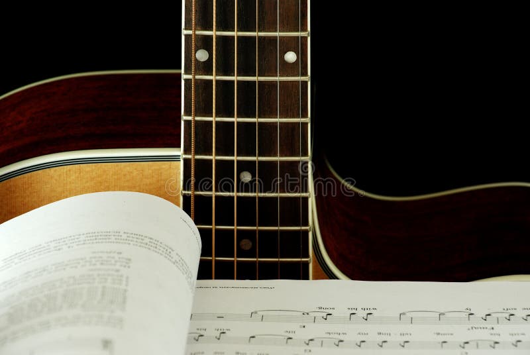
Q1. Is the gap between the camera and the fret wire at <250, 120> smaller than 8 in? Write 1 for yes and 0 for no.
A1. 0

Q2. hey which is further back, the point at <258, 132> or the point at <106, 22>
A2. point at <106, 22>

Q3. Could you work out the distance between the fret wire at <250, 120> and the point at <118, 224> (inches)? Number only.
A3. 4.5

